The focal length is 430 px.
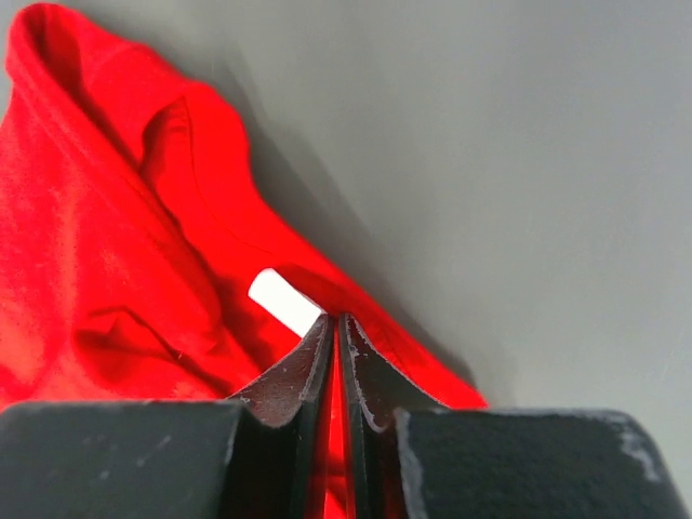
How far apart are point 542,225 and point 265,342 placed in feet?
0.344

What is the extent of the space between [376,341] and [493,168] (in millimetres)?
69

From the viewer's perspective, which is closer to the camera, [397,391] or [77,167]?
[397,391]

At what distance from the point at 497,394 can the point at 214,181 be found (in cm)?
12.5

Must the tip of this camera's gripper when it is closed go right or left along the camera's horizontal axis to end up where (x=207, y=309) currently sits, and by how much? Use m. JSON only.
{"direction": "left", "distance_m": 0.047}

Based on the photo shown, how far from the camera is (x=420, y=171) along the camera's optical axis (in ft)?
0.422

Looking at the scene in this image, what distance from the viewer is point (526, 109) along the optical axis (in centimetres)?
11.9

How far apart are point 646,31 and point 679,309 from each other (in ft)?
0.266

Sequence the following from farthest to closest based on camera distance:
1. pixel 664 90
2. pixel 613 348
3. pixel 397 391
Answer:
pixel 613 348, pixel 664 90, pixel 397 391

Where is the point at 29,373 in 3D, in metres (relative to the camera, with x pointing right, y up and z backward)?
(-0.135, -0.047, -0.179)

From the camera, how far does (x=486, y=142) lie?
0.123 m

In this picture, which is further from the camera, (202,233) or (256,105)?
(202,233)

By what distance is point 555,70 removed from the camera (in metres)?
0.114

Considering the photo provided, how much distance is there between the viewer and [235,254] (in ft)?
0.501

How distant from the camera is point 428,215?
133 millimetres

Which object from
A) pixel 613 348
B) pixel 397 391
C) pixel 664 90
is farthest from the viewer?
pixel 613 348

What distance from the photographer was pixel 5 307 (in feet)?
0.562

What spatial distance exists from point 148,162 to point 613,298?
162 millimetres

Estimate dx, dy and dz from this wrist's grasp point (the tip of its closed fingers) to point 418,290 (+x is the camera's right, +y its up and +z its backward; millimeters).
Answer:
(28, 11, 8)

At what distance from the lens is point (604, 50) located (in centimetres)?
11.1

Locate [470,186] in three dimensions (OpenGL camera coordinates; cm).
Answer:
(3.8, 2.3, -12.8)

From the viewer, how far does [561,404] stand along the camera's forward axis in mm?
146

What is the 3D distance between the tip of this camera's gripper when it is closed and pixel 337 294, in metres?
0.009

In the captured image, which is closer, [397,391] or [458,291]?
[397,391]

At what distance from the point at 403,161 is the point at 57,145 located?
0.392 ft

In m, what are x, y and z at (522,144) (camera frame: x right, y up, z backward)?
(0.051, 0.034, -0.122)

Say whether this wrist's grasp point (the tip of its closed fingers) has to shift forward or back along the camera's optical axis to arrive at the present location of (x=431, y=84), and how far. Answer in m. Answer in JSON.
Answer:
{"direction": "back", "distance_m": 0.029}
